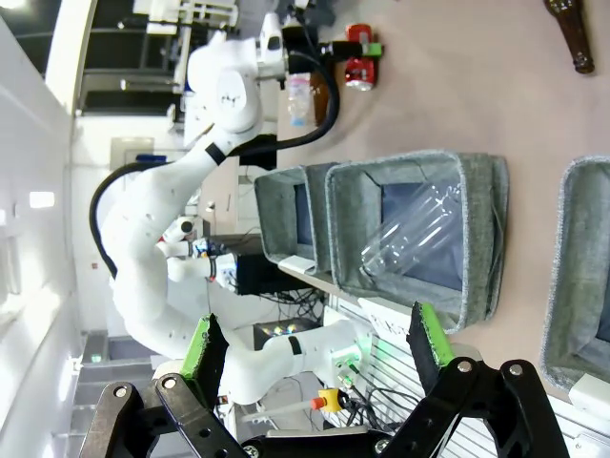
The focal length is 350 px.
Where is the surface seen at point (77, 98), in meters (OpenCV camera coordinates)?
(-3.614, -2.128, 4.255)

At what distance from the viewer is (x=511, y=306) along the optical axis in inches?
15.30

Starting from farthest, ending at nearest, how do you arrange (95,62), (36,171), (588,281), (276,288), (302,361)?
1. (95,62)
2. (36,171)
3. (276,288)
4. (302,361)
5. (588,281)

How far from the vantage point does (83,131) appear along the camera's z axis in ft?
14.546

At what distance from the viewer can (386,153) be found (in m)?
0.600

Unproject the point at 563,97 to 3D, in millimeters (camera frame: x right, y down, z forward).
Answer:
(294, -159, 300)

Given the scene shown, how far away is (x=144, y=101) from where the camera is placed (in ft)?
15.824

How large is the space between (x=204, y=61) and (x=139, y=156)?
5.115 m

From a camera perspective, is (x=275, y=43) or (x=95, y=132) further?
(x=95, y=132)

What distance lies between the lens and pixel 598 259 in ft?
0.880

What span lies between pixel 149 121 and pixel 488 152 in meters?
5.579

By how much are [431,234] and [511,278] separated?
0.146 m

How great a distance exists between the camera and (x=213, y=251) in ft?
6.772

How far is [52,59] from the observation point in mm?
3641

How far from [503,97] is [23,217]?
3886 mm

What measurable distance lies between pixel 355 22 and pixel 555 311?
66.6cm

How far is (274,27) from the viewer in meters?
0.547

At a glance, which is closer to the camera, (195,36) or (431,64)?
(431,64)

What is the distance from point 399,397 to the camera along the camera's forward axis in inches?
30.46

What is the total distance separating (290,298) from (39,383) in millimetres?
2744

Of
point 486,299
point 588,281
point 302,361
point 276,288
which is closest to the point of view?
point 588,281

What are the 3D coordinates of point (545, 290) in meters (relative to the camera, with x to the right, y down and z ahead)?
(0.282, 0.066, 0.343)

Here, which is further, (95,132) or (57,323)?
(95,132)
